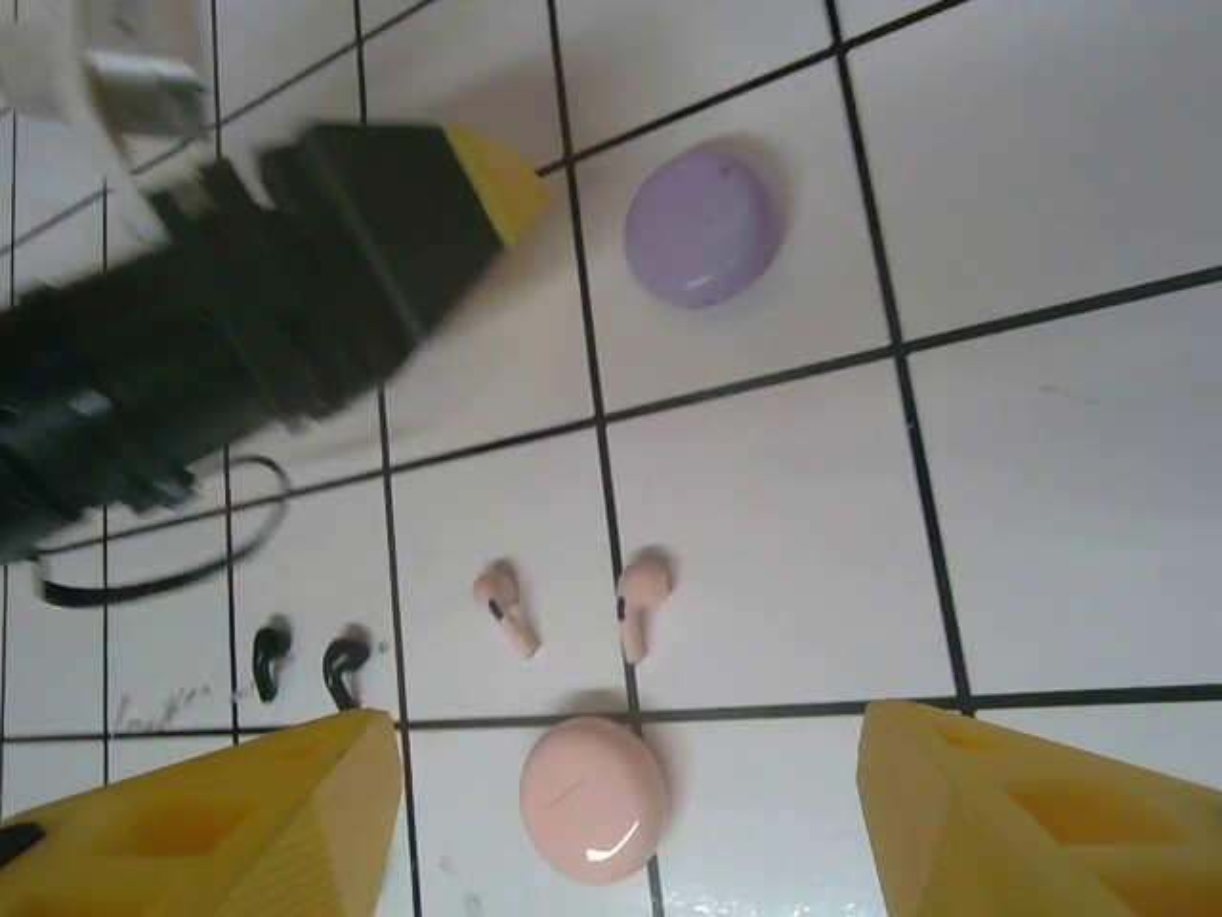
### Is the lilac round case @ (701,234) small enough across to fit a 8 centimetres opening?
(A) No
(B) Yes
B

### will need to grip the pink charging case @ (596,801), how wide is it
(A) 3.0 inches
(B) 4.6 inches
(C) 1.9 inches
C

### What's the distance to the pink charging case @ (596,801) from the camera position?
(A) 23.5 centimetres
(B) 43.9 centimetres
A

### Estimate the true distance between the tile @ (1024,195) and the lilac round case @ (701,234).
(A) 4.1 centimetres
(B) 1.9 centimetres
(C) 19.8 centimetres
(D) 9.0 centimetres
D

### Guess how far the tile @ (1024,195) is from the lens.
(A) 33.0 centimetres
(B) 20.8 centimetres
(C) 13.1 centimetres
B

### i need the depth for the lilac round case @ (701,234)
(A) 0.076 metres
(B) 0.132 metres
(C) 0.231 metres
C

